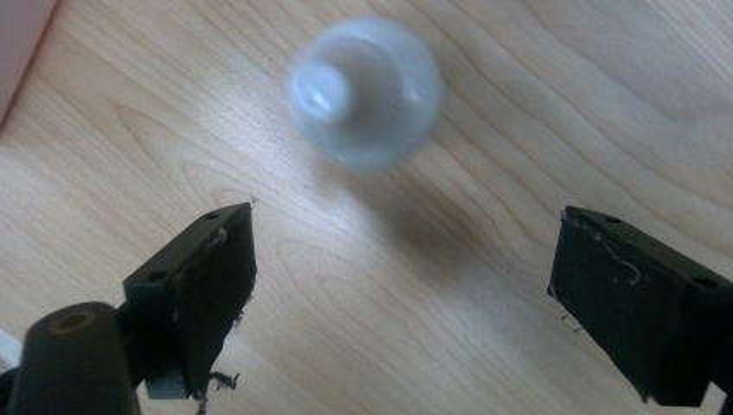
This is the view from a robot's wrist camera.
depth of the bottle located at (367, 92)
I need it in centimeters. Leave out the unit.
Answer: 12.1
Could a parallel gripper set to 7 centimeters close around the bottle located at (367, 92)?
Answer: Yes
